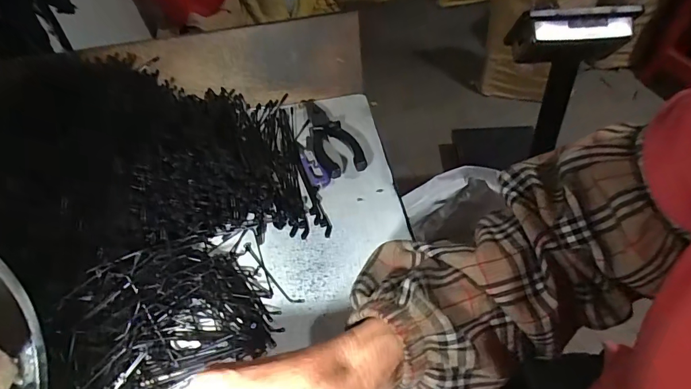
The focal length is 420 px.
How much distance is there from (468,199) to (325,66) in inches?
17.45

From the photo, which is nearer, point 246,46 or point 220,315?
point 220,315

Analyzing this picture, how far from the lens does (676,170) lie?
0.719ft

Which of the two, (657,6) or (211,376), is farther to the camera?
(657,6)

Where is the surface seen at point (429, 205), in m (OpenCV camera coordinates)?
(0.161, 0.022, 0.814)

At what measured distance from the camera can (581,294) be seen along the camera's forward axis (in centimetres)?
28.3

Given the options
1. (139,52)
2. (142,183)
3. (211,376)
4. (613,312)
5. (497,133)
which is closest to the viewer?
(211,376)

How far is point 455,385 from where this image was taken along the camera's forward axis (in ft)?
0.828

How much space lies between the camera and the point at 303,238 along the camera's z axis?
1.308 ft

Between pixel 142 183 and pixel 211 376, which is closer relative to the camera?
pixel 211 376

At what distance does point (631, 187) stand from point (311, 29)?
416 millimetres

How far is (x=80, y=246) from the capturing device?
0.354 m

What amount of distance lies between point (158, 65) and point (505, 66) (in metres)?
1.671

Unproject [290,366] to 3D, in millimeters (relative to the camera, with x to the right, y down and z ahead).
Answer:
(-28, 88, 217)

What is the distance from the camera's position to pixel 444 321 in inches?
9.41

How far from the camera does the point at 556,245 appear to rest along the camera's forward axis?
273 mm

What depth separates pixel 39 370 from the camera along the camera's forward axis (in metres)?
0.202

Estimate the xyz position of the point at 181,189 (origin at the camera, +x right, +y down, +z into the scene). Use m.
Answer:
(-0.151, -0.004, 0.389)

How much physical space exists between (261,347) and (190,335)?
0.191 ft

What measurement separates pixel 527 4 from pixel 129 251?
6.713ft

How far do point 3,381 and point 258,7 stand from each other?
204.8 centimetres

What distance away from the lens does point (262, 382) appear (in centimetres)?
21.1

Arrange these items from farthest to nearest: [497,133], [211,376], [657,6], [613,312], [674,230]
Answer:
[657,6] > [497,133] > [613,312] > [674,230] > [211,376]
